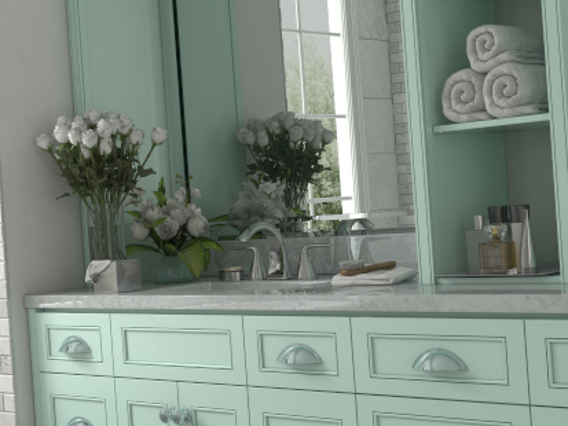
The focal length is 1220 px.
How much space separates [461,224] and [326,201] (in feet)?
2.56

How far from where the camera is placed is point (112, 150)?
4261mm

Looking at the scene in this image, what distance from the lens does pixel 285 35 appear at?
439 centimetres

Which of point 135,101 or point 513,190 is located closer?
point 513,190

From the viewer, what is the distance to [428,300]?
317 centimetres

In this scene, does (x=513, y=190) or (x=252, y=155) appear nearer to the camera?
(x=513, y=190)

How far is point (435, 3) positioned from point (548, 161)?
60 centimetres

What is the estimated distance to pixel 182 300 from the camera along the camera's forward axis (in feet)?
12.4

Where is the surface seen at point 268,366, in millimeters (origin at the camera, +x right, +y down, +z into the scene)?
(-45, 448, 3566)

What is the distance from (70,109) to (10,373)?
100 centimetres

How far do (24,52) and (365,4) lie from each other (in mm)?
1235

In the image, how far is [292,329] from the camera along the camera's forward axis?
349cm

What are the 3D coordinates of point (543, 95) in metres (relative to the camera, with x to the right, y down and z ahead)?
(0.72, -0.33, 3.41)

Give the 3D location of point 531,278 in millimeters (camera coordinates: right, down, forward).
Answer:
(665, 176, 3312)

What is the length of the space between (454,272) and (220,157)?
136 centimetres

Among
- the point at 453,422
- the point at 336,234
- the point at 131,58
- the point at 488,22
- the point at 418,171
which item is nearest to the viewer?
the point at 453,422

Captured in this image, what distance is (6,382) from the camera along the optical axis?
14.0 feet

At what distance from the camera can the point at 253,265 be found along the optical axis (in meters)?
4.27

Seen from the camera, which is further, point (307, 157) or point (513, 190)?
point (307, 157)

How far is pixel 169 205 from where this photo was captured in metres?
4.41

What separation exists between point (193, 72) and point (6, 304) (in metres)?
1.16

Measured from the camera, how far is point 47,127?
14.5 feet

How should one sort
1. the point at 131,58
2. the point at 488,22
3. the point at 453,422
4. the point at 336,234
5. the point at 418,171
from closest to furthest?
1. the point at 453,422
2. the point at 418,171
3. the point at 488,22
4. the point at 336,234
5. the point at 131,58
